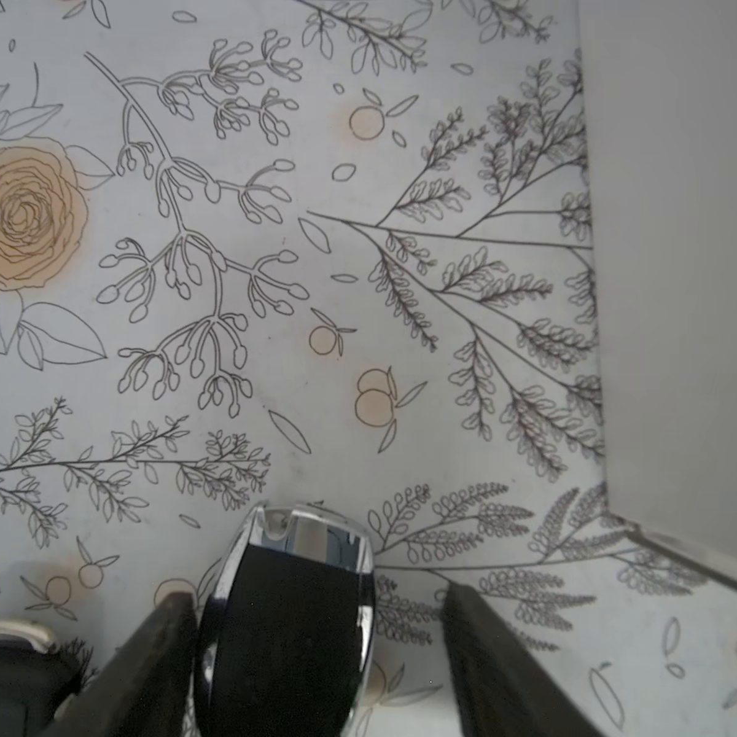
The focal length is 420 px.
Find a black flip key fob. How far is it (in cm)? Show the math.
Location: (283, 653)
Opposite edges: (202, 618), (373, 627)
Size in pixels = sqrt((373 - 202)^2 + (627 - 618)^2) = 171 px
Actual size ≈ 3.5 cm
Distance = focal length * actual size / size in pixels = 420 * 3.5 / 171 = 8.6 cm
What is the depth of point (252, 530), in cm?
9.3
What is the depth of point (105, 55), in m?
0.117
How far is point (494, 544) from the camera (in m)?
0.096
